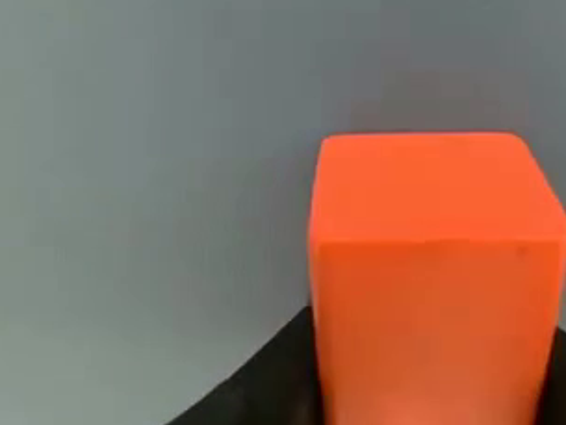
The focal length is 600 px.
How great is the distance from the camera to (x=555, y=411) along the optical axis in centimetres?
7.4

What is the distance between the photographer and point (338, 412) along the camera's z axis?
8.0 centimetres

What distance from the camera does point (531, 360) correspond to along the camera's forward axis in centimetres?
7.3

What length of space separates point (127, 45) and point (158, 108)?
1.1 centimetres

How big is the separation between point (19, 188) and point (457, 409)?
0.08 meters

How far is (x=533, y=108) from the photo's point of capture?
0.09 m

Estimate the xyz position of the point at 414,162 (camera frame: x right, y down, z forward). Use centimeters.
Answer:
(1.9, -0.7, 8.4)

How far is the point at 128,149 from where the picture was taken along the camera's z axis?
0.342 ft

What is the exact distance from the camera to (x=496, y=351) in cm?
7.3

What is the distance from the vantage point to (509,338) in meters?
0.07

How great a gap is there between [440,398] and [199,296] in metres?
0.06

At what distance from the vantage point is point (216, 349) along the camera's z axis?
125mm

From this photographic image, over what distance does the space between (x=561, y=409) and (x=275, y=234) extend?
5.6 cm

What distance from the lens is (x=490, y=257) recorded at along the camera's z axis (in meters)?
0.07

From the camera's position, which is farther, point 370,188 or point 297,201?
point 297,201

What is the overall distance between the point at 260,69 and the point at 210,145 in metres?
0.02

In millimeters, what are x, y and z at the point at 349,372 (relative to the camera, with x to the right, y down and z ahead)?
(9, 21, 77)

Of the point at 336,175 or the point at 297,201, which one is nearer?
the point at 336,175

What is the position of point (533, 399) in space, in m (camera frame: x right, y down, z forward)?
(0.034, 0.025, 0.077)
